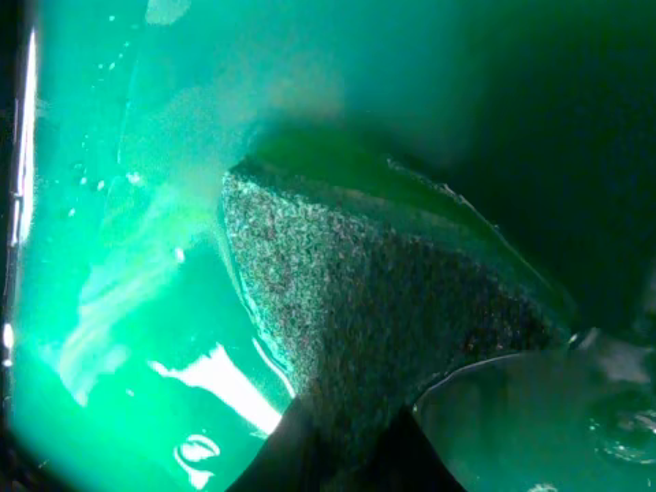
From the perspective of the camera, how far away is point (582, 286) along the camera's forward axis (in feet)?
0.223

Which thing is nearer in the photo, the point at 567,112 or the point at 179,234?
the point at 567,112

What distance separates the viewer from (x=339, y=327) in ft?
0.244

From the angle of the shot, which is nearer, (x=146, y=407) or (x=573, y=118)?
(x=573, y=118)

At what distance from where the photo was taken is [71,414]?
146 mm

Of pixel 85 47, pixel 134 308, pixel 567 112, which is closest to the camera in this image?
pixel 567 112

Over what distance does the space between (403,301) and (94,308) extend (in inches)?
3.40

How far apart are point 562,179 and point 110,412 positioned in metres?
0.140

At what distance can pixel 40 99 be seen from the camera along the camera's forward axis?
0.093 metres

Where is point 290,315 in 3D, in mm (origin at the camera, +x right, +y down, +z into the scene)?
(-6, 12, 78)

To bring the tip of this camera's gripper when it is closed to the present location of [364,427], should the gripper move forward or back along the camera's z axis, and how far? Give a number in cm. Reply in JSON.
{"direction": "back", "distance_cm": 2.1}

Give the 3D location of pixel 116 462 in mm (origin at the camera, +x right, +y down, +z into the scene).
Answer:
(-70, 72, 150)

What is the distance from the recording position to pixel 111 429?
0.466 feet

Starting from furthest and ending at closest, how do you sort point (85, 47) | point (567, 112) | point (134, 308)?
point (134, 308), point (85, 47), point (567, 112)

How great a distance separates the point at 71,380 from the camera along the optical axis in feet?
0.451

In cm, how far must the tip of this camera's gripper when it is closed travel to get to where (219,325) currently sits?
3.4

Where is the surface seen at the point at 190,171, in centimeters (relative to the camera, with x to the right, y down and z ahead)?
(-2.6, -1.4, 8.7)

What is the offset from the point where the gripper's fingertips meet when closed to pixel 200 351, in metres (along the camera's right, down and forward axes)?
(-0.035, -0.008, 0.015)

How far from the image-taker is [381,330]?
0.073 meters

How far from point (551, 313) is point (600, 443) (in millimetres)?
30

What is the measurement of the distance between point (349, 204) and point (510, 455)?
0.058 meters

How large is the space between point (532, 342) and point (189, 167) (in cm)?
6.9

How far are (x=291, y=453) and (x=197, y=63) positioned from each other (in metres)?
0.064

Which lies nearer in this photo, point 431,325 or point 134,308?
point 431,325

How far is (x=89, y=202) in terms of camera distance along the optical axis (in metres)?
0.101

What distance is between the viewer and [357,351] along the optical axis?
0.074 meters

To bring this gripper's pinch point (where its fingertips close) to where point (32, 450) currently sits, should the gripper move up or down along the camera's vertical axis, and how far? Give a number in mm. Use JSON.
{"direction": "down", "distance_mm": 41}
